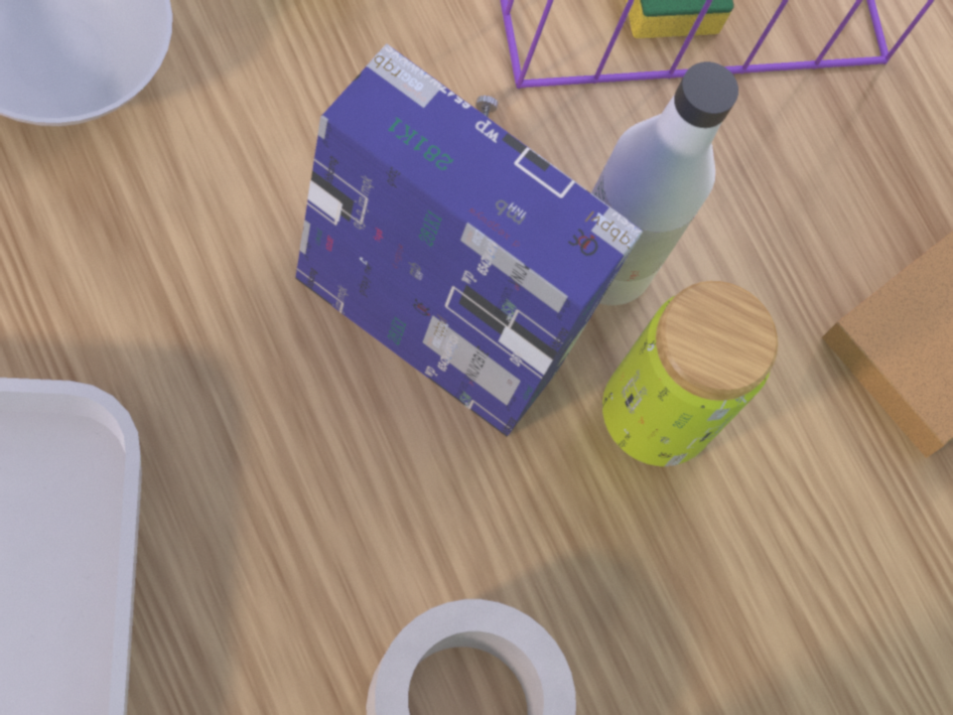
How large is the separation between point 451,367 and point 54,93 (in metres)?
0.308

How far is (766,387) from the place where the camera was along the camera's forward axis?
1.089 metres

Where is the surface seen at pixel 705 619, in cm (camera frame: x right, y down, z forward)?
(13.7, 15.7, 103.1)

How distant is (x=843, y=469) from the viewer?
3.539ft

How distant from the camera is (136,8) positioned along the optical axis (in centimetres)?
108.7

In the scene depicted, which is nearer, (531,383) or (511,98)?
(531,383)

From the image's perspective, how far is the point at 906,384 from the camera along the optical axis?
1073mm

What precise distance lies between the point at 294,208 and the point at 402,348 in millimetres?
119

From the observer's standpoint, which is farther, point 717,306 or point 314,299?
point 314,299

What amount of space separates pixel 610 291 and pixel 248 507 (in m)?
0.260

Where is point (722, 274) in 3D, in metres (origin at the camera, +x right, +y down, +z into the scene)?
(0.159, -0.054, 1.112)

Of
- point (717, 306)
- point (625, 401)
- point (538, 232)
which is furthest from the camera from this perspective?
point (625, 401)

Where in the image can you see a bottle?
(665,173)

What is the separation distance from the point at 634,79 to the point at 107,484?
0.437 m

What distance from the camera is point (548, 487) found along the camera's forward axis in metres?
1.044

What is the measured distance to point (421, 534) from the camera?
102.1cm

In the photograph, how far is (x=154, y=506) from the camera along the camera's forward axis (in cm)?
100.1

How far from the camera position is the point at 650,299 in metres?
1.097
